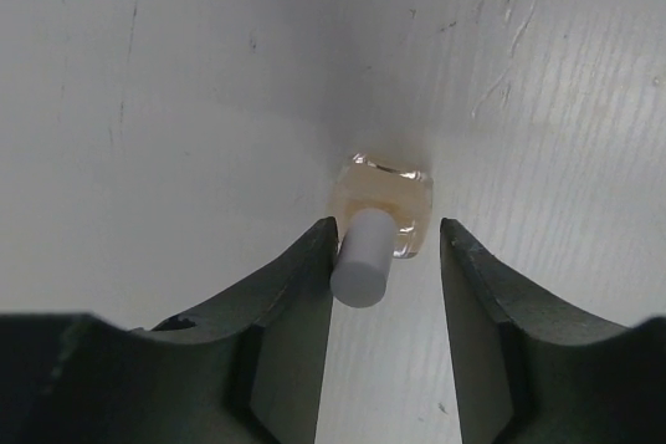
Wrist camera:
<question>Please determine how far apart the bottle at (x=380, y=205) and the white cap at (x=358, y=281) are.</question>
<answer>0.036 m</answer>
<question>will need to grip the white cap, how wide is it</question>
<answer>0.014 m</answer>
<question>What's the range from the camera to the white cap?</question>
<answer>0.128 m</answer>
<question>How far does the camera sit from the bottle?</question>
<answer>0.159 m</answer>
